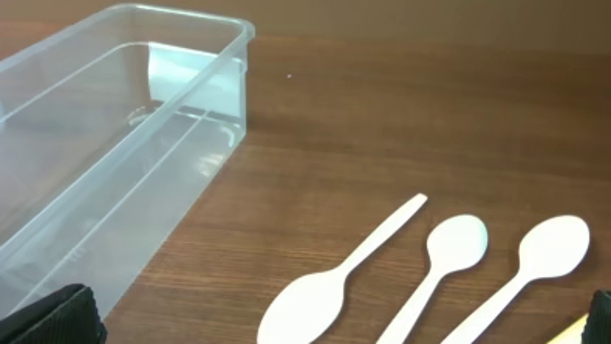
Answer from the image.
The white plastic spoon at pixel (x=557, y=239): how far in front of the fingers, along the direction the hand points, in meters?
about 0.209 meters
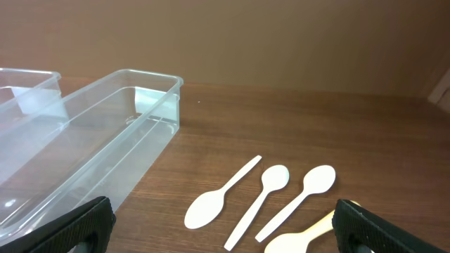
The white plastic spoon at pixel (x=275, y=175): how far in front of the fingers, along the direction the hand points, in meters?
about 0.218 meters
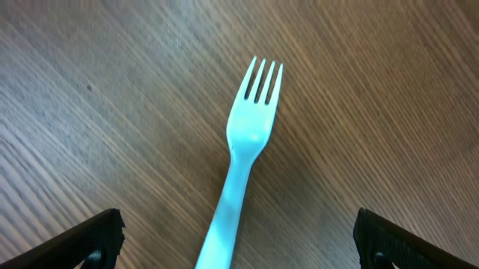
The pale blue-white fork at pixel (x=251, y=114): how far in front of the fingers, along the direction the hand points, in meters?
about 0.059 meters
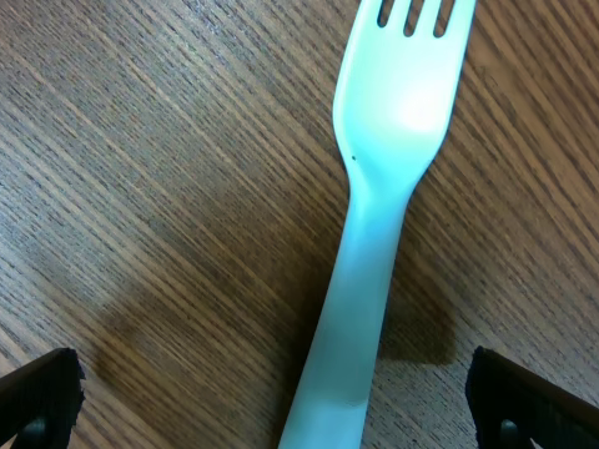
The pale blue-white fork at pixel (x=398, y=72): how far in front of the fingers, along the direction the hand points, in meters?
about 0.023 meters
